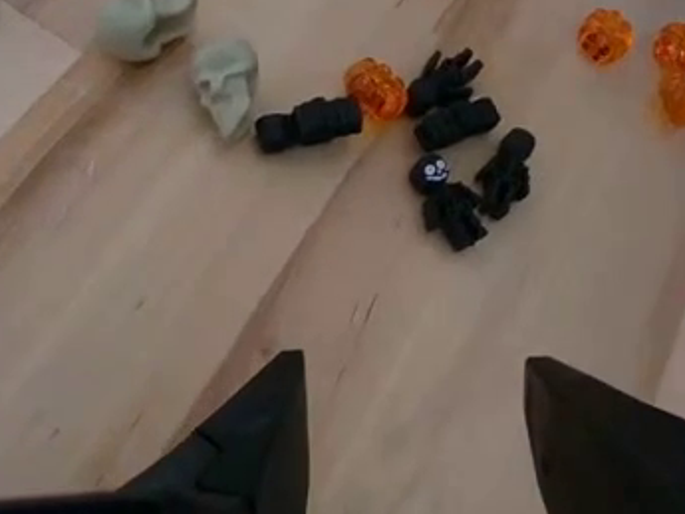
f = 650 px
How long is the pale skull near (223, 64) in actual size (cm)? 3.1
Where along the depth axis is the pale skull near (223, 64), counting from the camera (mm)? 204
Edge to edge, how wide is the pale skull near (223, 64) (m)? 0.018
